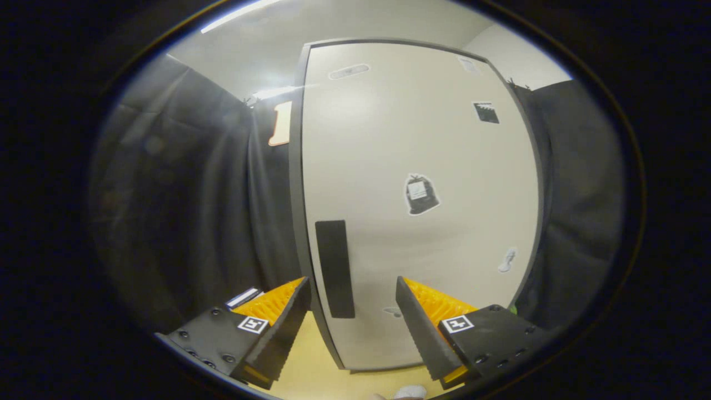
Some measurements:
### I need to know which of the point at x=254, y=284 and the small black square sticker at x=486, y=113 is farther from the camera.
the point at x=254, y=284

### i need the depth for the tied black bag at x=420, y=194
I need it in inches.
about 7.5 in

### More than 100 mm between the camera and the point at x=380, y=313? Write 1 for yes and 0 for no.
1

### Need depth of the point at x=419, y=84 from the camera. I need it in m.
about 0.177 m

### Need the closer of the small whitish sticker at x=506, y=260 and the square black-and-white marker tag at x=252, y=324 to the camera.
the square black-and-white marker tag

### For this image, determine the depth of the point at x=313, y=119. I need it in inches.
about 7.6 in

